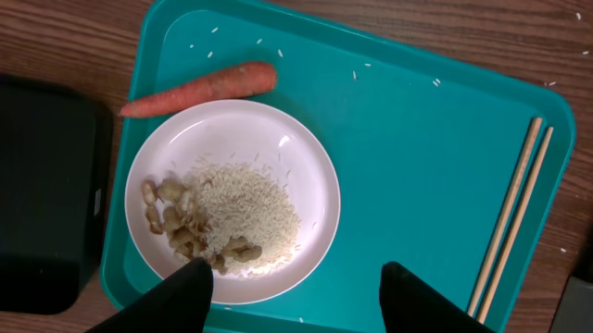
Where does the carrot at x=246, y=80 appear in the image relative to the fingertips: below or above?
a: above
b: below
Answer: a
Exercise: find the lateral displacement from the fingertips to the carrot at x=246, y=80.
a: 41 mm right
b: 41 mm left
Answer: b
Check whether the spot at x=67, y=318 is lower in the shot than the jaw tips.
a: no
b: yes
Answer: b
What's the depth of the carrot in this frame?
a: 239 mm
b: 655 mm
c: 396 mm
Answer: a
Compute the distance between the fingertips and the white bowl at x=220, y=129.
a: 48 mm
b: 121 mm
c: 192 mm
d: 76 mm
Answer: c
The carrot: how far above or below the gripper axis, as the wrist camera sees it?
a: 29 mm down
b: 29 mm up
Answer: b
